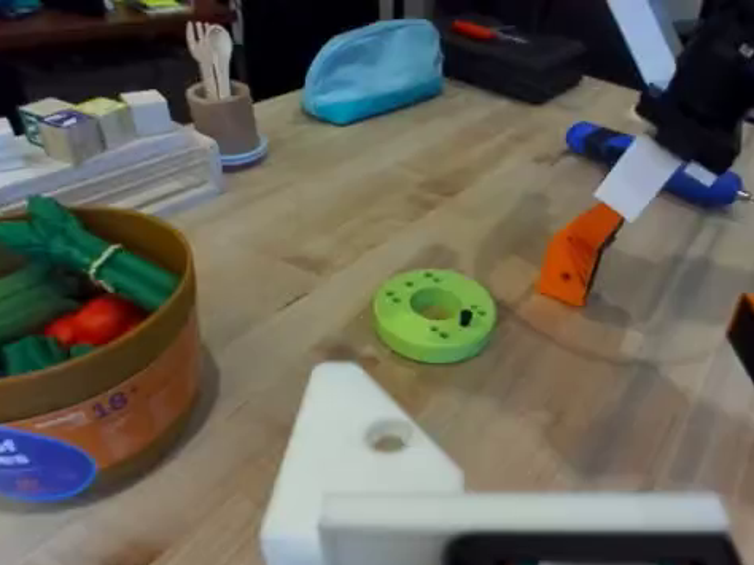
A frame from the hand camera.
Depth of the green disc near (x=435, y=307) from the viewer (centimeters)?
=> About 43.7 cm from the camera.
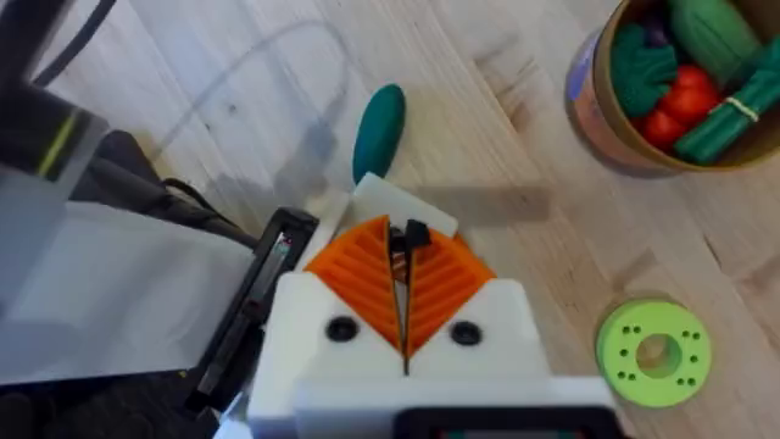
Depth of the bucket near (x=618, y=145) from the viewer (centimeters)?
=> About 32.0 cm from the camera.
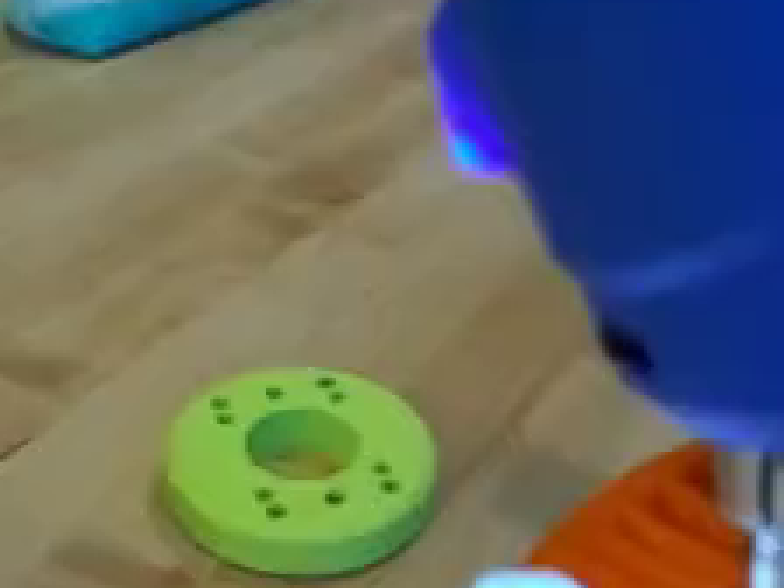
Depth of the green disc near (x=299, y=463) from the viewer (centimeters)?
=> About 43.1 cm from the camera.
